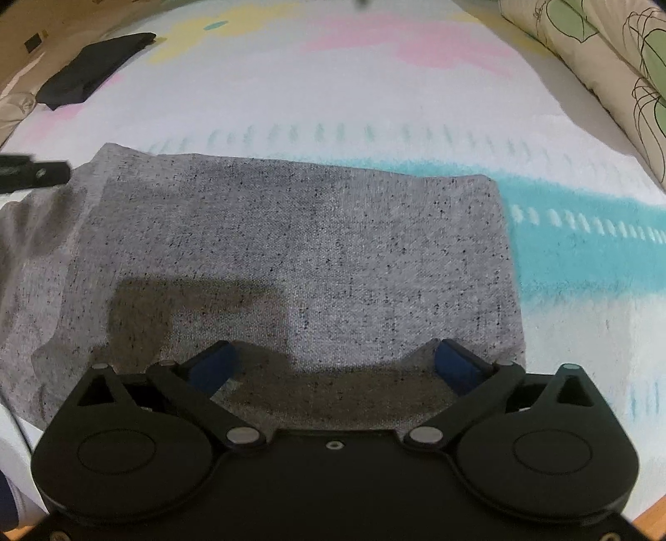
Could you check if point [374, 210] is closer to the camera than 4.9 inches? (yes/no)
no
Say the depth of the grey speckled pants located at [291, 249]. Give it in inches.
Approximately 6.5 inches.
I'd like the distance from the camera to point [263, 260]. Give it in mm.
About 162 millimeters from the camera.
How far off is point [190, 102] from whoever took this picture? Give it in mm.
257 millimeters from the camera.
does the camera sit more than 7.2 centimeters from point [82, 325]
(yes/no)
yes
